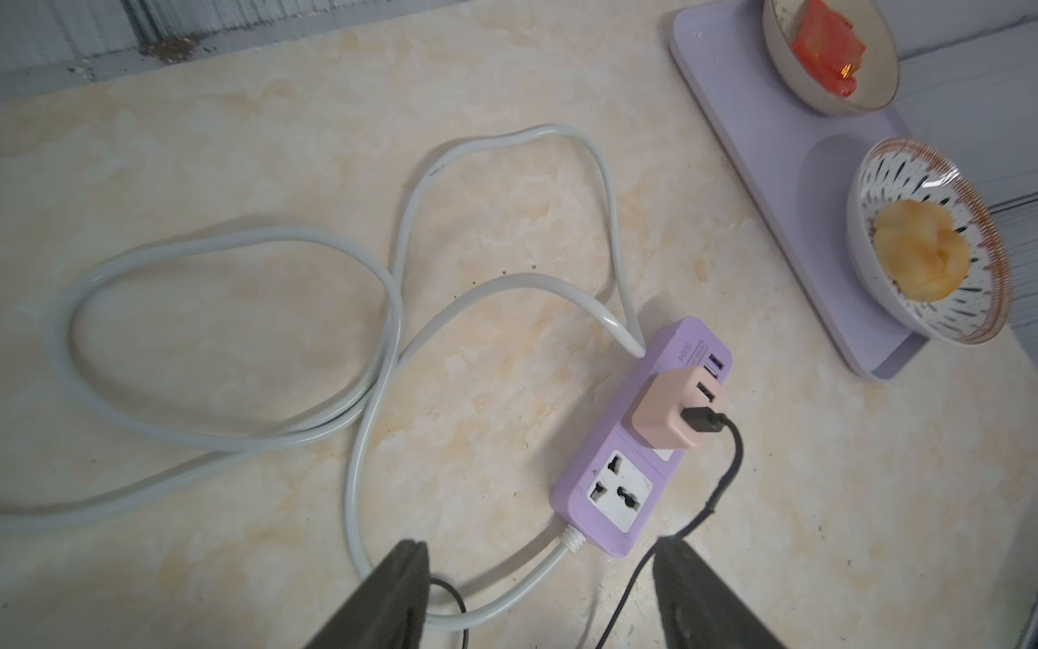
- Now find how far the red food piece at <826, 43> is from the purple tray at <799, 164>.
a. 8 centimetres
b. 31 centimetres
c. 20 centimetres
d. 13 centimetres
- d. 13 centimetres
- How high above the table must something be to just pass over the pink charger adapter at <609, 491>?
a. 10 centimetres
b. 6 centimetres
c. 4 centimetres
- b. 6 centimetres
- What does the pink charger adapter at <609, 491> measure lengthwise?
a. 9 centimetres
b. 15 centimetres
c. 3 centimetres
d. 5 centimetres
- b. 15 centimetres
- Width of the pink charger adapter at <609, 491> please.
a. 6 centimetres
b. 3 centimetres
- a. 6 centimetres
